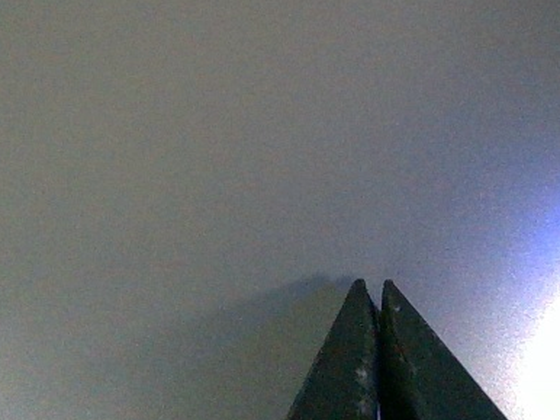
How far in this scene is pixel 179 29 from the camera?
109 mm

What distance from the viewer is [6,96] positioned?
4.36 inches

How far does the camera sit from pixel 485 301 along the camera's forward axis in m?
0.101

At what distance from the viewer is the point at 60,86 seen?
0.110m

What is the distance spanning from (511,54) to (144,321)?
83mm

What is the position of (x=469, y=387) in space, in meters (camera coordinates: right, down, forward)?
(0.023, 0.022, 0.071)

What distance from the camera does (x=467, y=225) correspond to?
0.102 meters

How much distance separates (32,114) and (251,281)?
5.2 centimetres

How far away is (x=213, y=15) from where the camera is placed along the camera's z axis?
10.8 centimetres

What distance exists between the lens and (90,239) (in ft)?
0.354

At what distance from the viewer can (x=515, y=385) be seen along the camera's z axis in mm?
101

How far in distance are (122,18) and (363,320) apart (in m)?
0.072

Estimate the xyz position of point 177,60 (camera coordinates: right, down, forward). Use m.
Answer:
(-0.019, -0.028, 0.108)

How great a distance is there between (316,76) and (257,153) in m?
0.018

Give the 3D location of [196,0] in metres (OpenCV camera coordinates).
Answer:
(-0.016, -0.040, 0.109)

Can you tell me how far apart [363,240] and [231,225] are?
24 mm

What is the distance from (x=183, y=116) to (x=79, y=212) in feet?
0.085

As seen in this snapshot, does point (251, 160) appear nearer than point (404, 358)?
No

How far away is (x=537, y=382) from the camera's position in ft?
0.333

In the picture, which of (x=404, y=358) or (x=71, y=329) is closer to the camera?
(x=404, y=358)

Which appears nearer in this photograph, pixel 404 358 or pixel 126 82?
pixel 404 358
